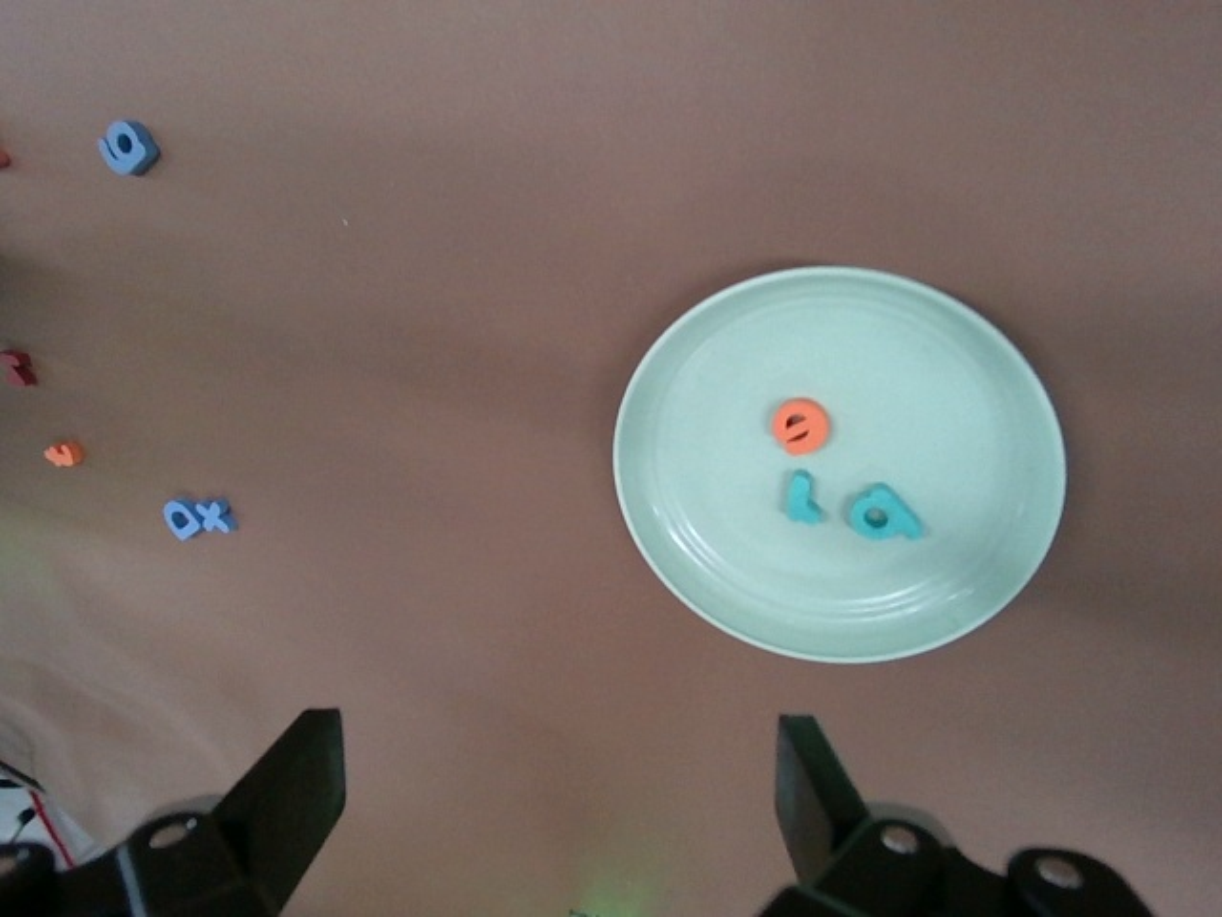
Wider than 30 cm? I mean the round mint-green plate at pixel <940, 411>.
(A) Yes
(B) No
B
